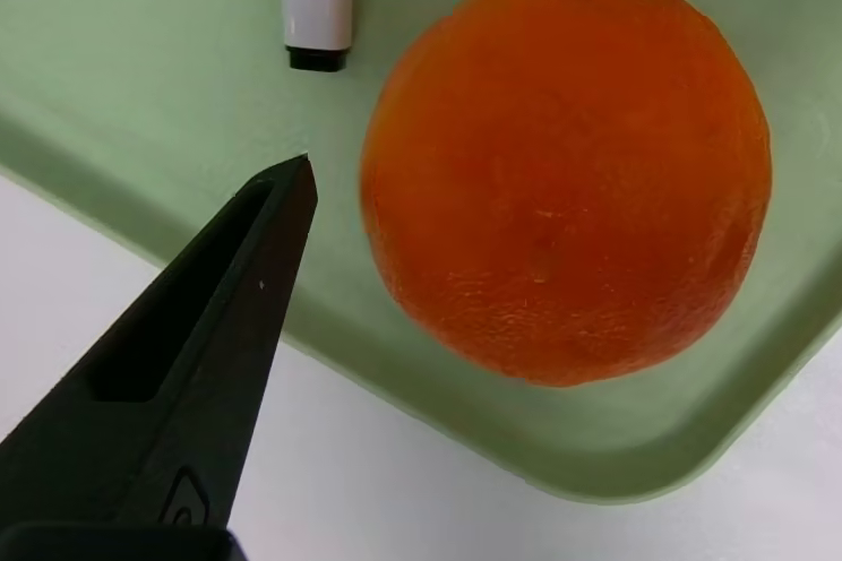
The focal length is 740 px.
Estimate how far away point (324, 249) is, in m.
0.186
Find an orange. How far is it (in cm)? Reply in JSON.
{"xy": [567, 162], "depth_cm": 10.1}
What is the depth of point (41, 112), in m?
0.179
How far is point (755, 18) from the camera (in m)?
0.162
